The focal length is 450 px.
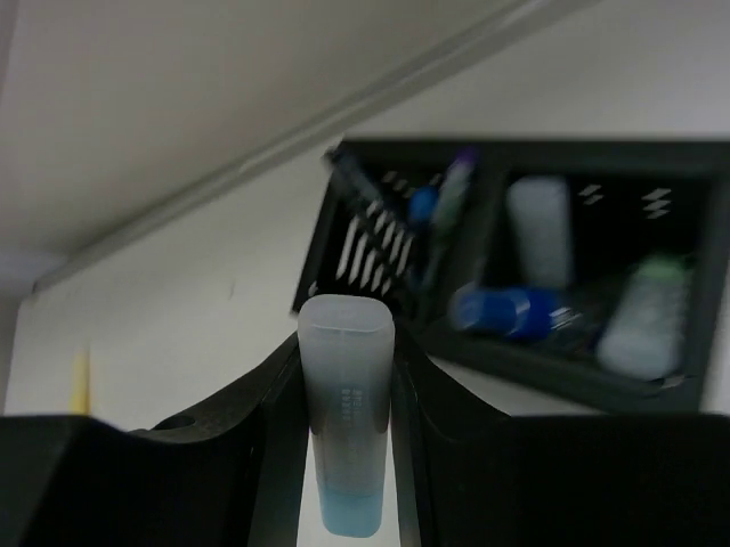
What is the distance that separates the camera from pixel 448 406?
80 mm

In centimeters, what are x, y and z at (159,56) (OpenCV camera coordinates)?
(-17.6, -18.6, 37.7)

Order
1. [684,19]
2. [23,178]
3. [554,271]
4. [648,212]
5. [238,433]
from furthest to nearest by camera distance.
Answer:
[23,178], [684,19], [554,271], [648,212], [238,433]

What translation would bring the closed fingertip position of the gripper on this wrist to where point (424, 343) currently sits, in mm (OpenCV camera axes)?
(31, 11, 52)

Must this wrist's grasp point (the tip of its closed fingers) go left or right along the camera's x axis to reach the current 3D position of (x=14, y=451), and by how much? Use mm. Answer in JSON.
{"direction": "left", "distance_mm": 21}

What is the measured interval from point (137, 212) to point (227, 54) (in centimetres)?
34.6

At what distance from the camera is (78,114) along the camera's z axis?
43.1cm

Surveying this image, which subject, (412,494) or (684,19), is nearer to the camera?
(412,494)

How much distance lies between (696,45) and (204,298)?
478 mm

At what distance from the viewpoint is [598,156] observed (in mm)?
178

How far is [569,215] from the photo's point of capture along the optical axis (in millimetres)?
201

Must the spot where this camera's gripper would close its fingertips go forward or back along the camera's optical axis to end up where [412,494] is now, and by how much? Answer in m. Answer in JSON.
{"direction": "back", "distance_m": 0.084}

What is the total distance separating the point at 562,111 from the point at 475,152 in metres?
0.16

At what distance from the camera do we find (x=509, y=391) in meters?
0.30

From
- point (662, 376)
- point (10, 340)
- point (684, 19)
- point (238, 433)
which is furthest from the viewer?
point (10, 340)

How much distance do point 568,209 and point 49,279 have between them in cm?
81.6

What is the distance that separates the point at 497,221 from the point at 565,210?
0.096 feet

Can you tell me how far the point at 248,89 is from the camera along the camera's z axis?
0.43 meters

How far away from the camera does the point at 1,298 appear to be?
795mm

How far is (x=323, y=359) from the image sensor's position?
111mm

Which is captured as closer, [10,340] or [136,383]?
[136,383]

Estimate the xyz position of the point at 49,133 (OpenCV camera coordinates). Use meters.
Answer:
(-0.322, -0.145, 0.451)

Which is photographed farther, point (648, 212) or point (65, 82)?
point (65, 82)

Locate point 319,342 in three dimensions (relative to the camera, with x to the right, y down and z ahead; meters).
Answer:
(-0.011, 0.016, 0.109)

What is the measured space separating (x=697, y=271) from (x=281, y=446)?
0.15 metres

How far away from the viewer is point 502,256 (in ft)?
0.68

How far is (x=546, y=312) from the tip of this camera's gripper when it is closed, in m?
0.09
